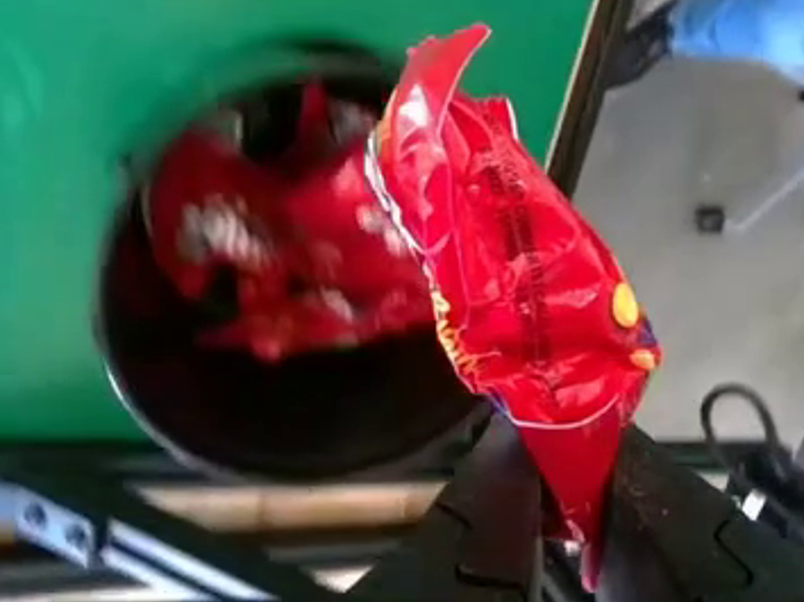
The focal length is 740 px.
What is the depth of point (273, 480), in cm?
25.0
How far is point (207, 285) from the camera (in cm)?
30.2
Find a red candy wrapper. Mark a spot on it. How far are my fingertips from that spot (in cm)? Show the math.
Where the fingertips would meet: at (565, 447), depth ≈ 11.0 cm
Red candy wrapper: at (543, 330), depth ≈ 8.9 cm
Ahead = object depth − fingertip depth = 8.9 − 11.0 = -2.1 cm
Right of the fingertips ≈ -0.4 cm
Down from the fingertips ≈ -1.8 cm
Distance = √(ahead² + right² + down²) = √((-2.1)² + (-0.4)² + (-1.8)²) = 2.8 cm
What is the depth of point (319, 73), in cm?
20.8
